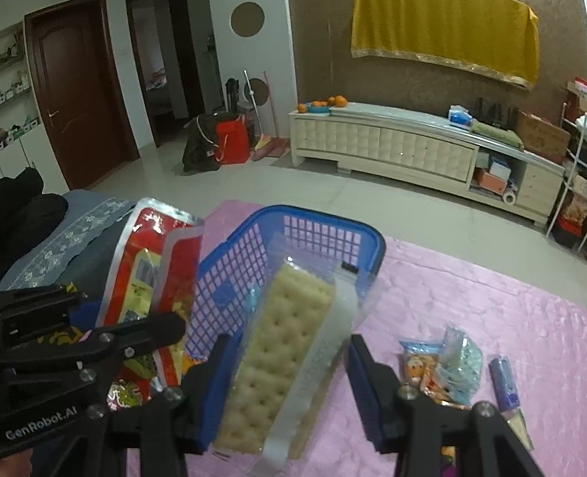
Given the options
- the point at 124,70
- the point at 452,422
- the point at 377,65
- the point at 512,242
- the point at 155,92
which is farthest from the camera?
the point at 155,92

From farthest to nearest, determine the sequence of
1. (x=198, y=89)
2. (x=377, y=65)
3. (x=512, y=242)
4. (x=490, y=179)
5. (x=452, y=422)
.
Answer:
(x=198, y=89) > (x=377, y=65) > (x=490, y=179) > (x=512, y=242) > (x=452, y=422)

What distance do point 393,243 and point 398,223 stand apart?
0.831 metres

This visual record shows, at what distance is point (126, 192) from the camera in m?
1.848

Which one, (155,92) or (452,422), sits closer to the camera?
(452,422)

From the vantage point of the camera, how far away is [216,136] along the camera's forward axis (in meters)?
1.771

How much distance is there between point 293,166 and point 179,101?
96.70 inches

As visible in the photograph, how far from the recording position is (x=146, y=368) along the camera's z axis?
12.4 centimetres

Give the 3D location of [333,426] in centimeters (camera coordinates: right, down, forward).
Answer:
(4.5, 20.4, 24.8)

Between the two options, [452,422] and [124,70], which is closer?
[452,422]

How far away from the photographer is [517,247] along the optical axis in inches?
41.67

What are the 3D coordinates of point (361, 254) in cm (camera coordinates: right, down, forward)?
(8.4, 1.9, 33.0)

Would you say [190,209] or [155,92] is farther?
[155,92]

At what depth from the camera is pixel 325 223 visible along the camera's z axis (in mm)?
343

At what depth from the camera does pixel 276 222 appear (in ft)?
1.220

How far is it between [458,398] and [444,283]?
0.674 ft

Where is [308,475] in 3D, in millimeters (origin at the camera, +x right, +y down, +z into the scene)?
(17, 241, 204)

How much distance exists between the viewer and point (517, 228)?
3.833ft

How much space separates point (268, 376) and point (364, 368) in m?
0.035

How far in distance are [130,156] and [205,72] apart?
1.336m

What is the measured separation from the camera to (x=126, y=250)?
135 millimetres

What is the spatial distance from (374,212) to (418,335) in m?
1.059

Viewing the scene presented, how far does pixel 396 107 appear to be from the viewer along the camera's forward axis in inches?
61.72
